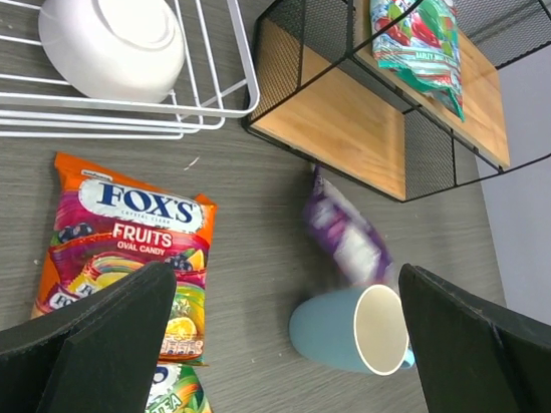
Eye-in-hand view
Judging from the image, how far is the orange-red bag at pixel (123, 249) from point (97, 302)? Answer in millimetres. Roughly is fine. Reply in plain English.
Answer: From the orange-red bag at pixel (123, 249) to point (97, 302) it is 207mm.
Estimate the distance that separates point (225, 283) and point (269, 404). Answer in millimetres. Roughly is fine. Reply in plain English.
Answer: The straight-line distance between point (225, 283) and point (269, 404) is 128mm.
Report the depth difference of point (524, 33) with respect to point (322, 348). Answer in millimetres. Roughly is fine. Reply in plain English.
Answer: In this image, point (524, 33) is behind point (322, 348) by roughly 102mm.
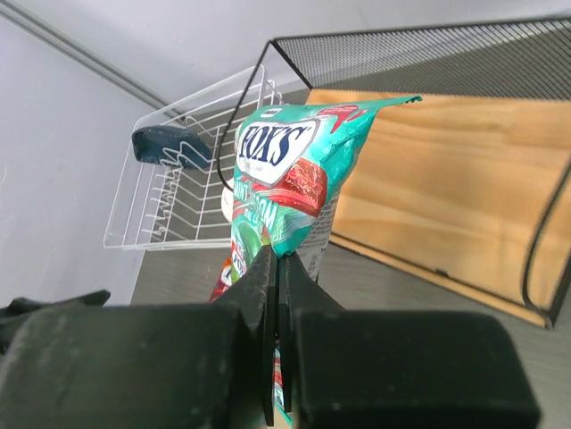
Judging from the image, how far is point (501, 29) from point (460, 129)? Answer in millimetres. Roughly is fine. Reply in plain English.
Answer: From point (501, 29) to point (460, 129) it is 81mm.
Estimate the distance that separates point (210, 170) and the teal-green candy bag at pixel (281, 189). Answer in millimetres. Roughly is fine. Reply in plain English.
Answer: The straight-line distance between point (210, 170) and the teal-green candy bag at pixel (281, 189) is 656mm.
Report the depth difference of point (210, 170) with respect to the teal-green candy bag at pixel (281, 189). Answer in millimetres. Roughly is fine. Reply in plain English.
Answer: In this image, point (210, 170) is behind the teal-green candy bag at pixel (281, 189) by roughly 630mm.
